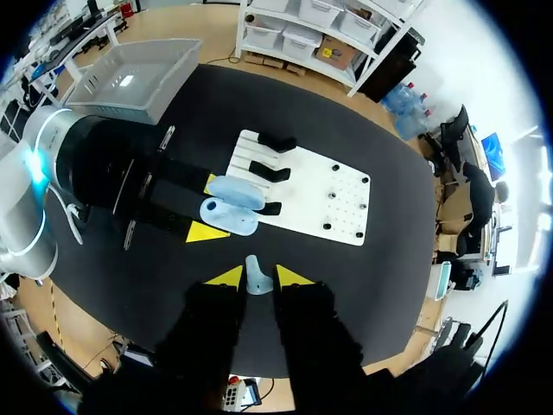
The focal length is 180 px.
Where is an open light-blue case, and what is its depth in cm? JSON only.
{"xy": [229, 207], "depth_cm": 15.0}
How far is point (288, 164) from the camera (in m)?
0.333
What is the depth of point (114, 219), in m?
0.125
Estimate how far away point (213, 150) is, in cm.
32.1
